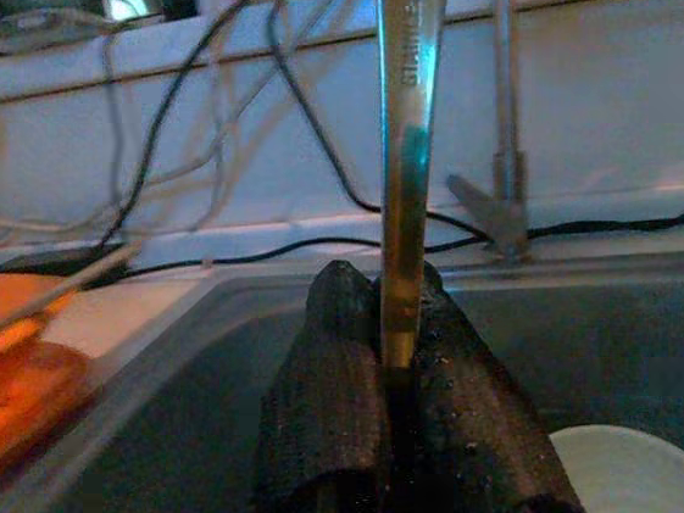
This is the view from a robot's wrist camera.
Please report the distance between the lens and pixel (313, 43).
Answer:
approx. 41.2 cm
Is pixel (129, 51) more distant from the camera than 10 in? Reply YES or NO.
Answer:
YES
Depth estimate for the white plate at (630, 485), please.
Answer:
approx. 27.5 cm
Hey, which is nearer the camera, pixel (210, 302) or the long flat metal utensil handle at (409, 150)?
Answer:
the long flat metal utensil handle at (409, 150)
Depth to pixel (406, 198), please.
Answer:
approx. 6.2 cm
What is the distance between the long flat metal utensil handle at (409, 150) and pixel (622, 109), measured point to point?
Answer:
approx. 41.7 cm
